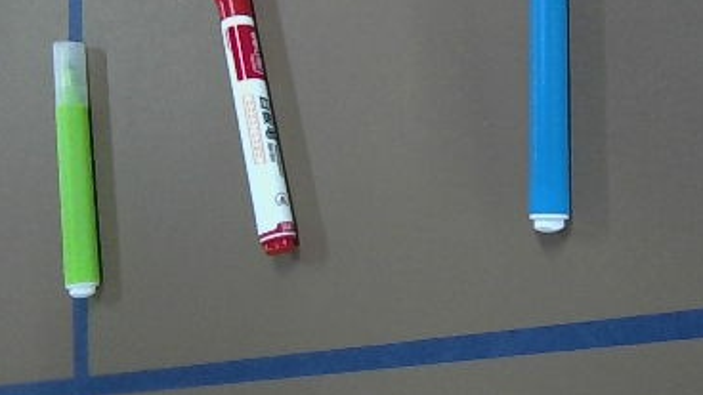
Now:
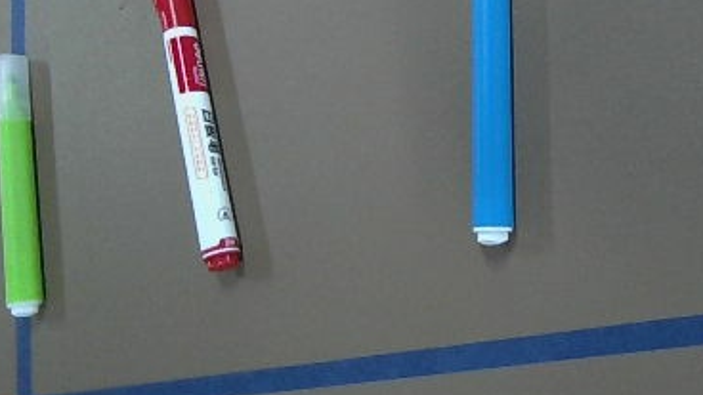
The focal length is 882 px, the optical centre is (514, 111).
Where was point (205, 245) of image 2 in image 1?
[262, 229]
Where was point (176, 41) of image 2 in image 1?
[234, 29]
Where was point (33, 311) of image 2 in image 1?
[90, 293]
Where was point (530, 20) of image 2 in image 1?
[587, 11]
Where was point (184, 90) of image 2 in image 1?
[242, 77]
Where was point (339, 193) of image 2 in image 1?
[395, 180]
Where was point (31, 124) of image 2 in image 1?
[88, 110]
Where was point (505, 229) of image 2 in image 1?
[561, 217]
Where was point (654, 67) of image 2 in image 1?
out of view
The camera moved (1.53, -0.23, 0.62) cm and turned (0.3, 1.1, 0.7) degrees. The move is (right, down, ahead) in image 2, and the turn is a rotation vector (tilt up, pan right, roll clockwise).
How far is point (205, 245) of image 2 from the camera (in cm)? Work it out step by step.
Match in image 1: (262, 229)
Lens distortion: small
Without the rotation = (262, 229) rotated by (-0.3, -1.1, -0.7) degrees = (245, 238)
Parallax in x = 245 − 205 = 40 px
Pixels from centre = 245 − 514 = -269 px
Depth = (focal length × move right − pixels from centre × move ahead) ÷ parallax = (882 × 1.53 − (-269) × 0.62) ÷ 40 = (1349.46 − (-166.78)) ÷ 40 = 1516.24 ÷ 40 = 37.9 cm
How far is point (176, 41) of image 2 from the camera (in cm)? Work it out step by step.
Match in image 1: (234, 29)
Lens distortion: small
Without the rotation = (234, 29) rotated by (-0.3, -1.1, -0.7) degrees = (214, 37)
Parallax in x = 214 − 176 = 38 px
Pixels from centre = 214 − 514 = -300 px
Depth = (focal length × move right − pixels from centre × move ahead) ÷ parallax = (882 × 1.53 − (-300) × 0.62) ÷ 38 = (1349.46 − (-186)) ÷ 38 = 1535.46 ÷ 38 = 40.4 cm
